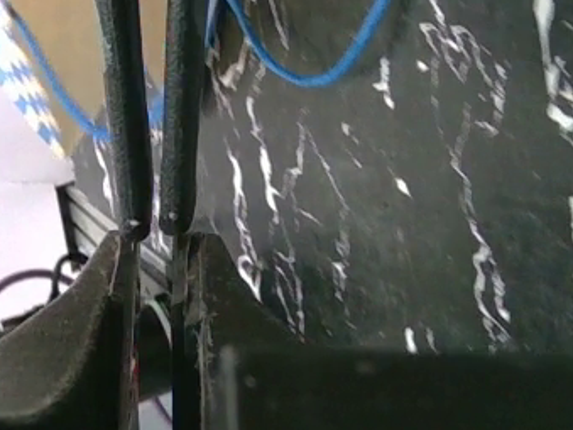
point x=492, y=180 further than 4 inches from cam yes
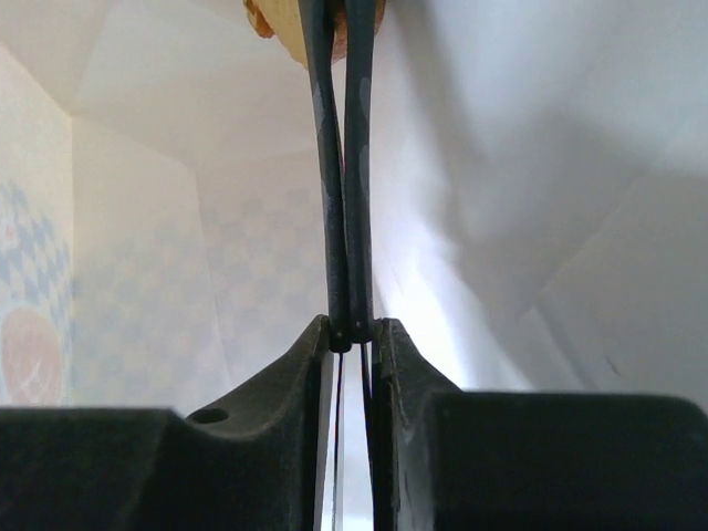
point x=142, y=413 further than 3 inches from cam no
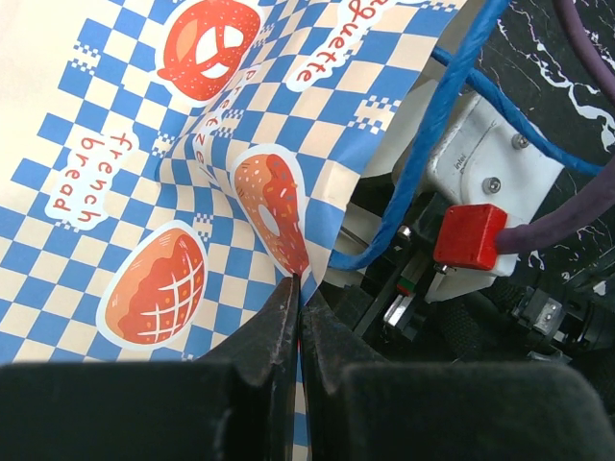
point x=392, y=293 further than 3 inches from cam yes
